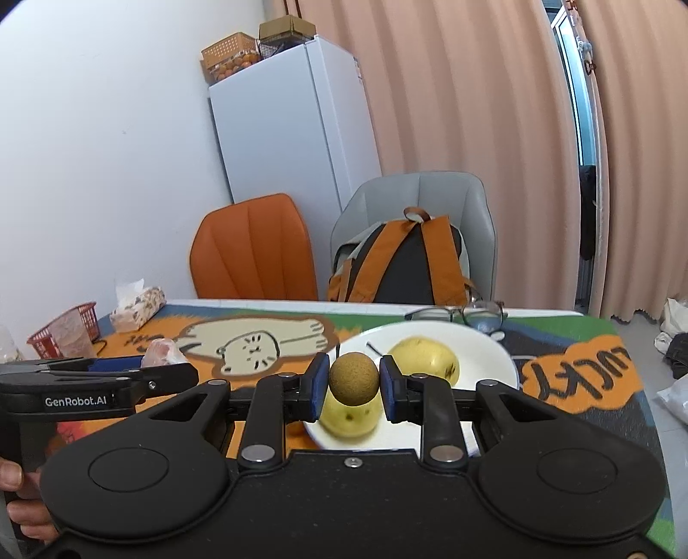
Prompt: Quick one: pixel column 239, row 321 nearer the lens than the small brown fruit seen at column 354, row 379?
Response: No.

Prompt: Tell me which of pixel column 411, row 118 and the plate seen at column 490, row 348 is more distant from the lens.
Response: Pixel column 411, row 118.

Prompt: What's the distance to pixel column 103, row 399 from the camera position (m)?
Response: 0.117 m.

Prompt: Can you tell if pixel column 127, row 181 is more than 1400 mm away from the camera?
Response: No.

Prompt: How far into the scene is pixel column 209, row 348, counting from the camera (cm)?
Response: 49.0 cm.

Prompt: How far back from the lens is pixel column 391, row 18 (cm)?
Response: 110.3 cm.

